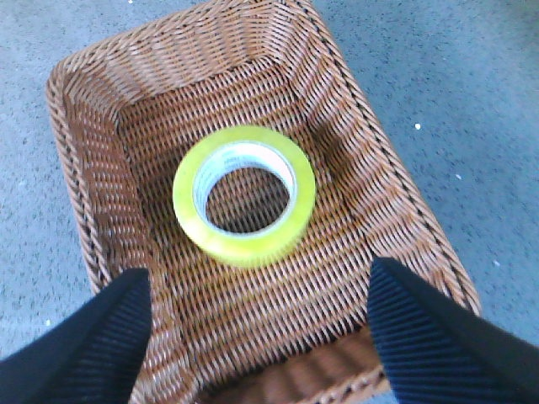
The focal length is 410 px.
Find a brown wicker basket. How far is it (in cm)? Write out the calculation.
Location: (275, 332)
Opposite edges: (88, 269), (399, 160)
Size in pixels = √((399 − 88)² + (269 − 160)²) = 330 px
Physical size ≈ 24.4 cm
Depth = focal length × physical size / size in pixels = 410 × 24.4 / 330 = 30.3 cm
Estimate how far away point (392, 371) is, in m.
0.102
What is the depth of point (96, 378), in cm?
8.0
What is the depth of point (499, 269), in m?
0.350
